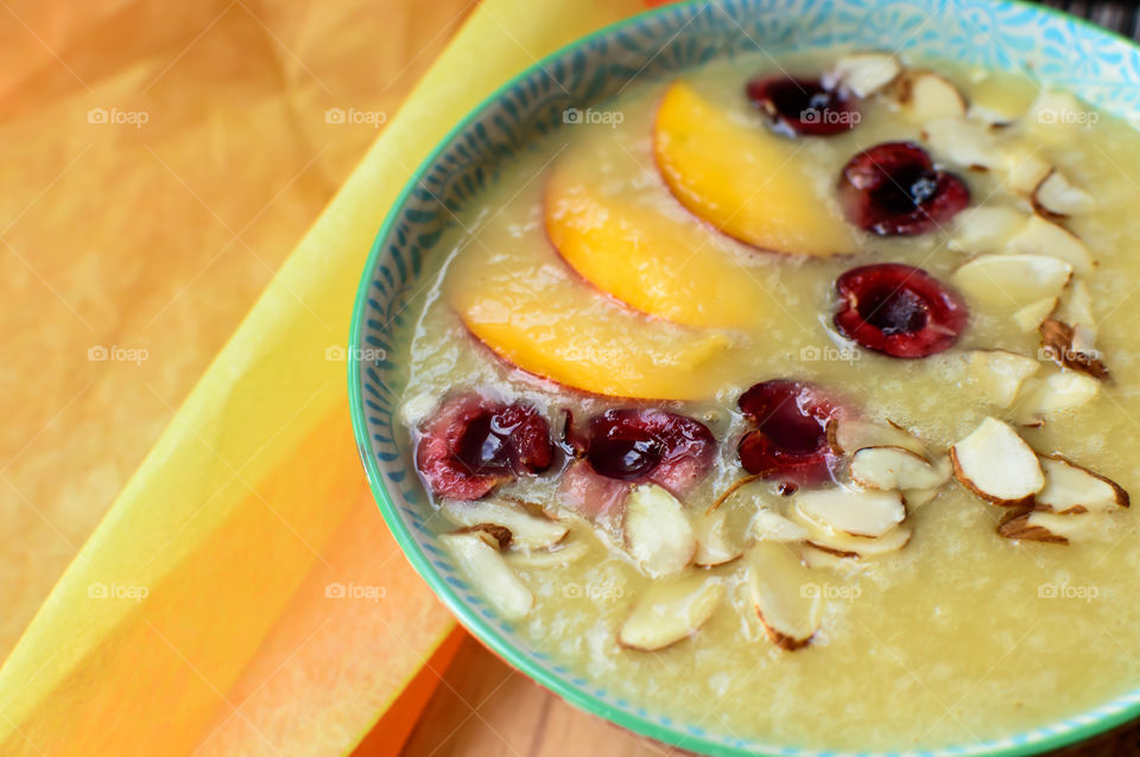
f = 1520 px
the slivered almond topping at <1013, 279> distance from viewpoint: 26.8 cm
the cherry half at <481, 446> distance from viewpoint: 25.8 cm
the peach slice at <578, 332> distance from viewpoint: 26.7 cm
the sliced almond at <508, 520> distance from viewpoint: 24.8 cm
the surface at <1085, 466> distance from viewpoint: 24.7 cm
the surface at <1107, 235> distance from viewpoint: 27.5 cm
the surface at <919, 451> z distance from camera: 24.8 cm
